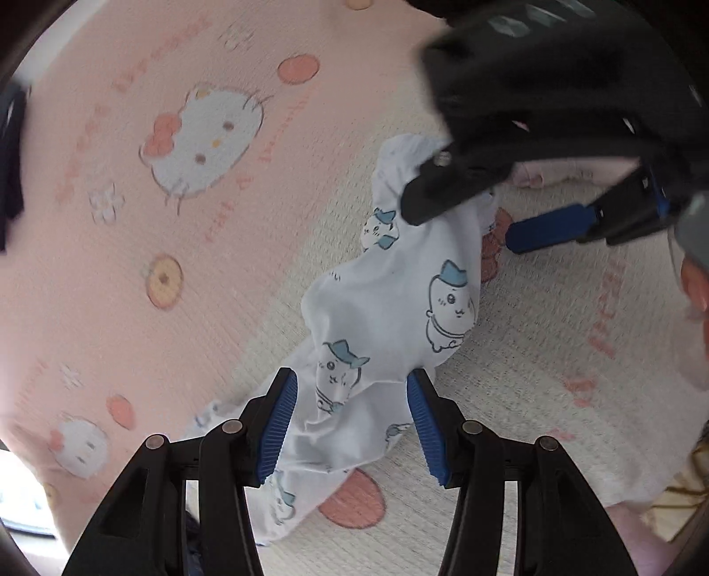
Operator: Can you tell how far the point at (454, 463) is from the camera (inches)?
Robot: 2.7 inches.
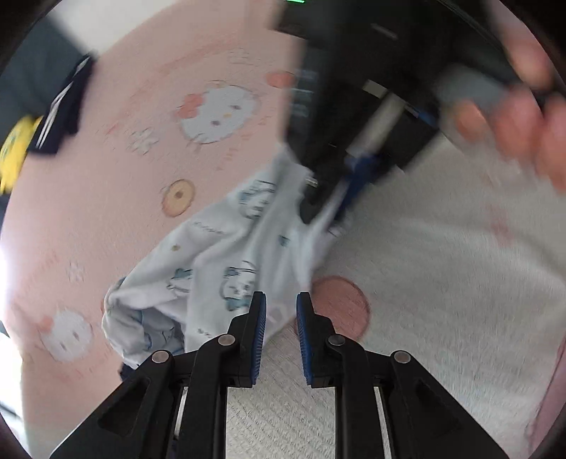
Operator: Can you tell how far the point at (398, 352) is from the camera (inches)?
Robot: 2.5 inches.
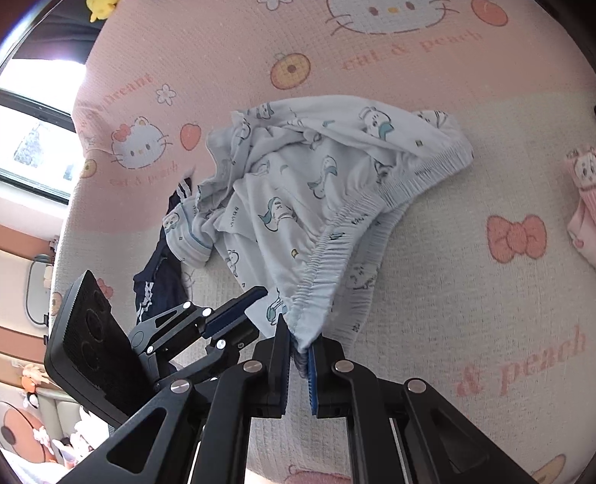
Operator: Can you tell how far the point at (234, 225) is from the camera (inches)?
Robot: 8.6 inches.
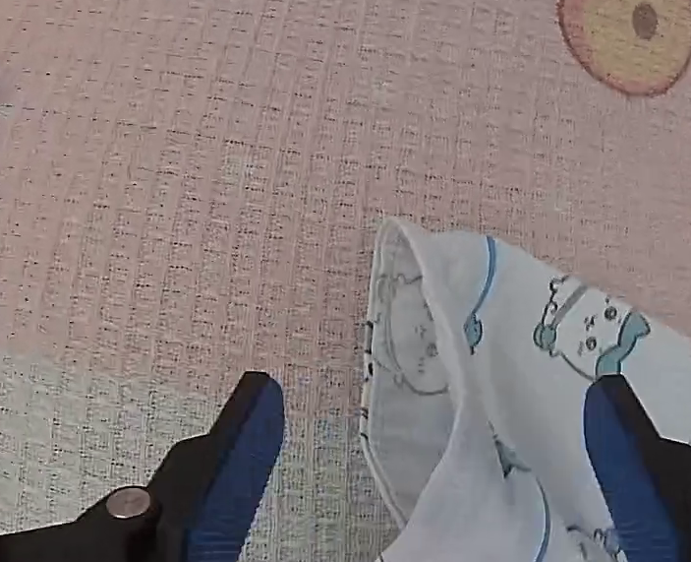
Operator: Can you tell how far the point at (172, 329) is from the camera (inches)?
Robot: 7.3 inches.
